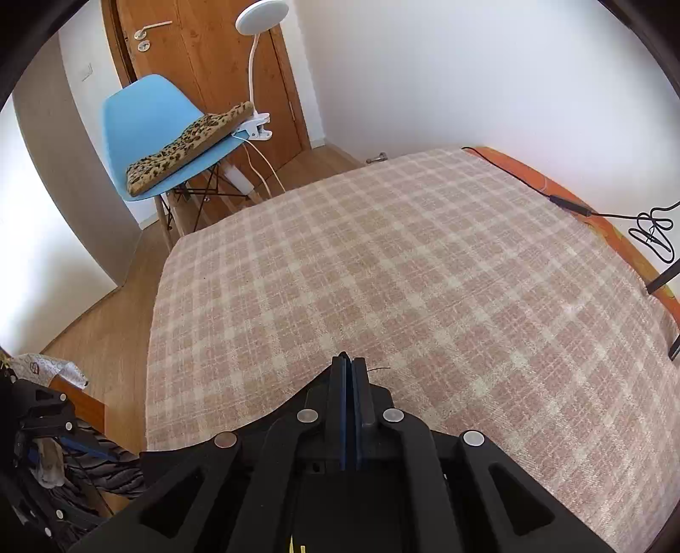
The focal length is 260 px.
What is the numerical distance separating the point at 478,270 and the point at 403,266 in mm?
71

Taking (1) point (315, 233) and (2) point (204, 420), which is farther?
(1) point (315, 233)

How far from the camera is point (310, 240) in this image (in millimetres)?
287

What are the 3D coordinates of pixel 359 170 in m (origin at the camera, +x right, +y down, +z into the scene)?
(0.026, -0.200, 0.391)

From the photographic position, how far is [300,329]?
8.31 inches

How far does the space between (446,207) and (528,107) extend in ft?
0.98

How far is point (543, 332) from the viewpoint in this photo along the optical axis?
0.542ft

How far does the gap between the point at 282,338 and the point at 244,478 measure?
0.15 meters

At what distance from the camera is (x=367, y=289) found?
0.23 meters

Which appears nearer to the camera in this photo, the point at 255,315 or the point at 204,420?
the point at 204,420

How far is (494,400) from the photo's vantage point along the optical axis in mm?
145

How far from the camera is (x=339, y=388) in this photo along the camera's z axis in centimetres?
9.4

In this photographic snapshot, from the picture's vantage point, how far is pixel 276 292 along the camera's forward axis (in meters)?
0.24

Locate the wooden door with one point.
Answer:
(204, 55)

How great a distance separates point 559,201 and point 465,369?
307mm

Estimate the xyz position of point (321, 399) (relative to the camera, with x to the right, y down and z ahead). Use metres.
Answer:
(-0.008, 0.038, 0.089)

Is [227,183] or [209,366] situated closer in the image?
[209,366]

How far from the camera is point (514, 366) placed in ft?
0.51
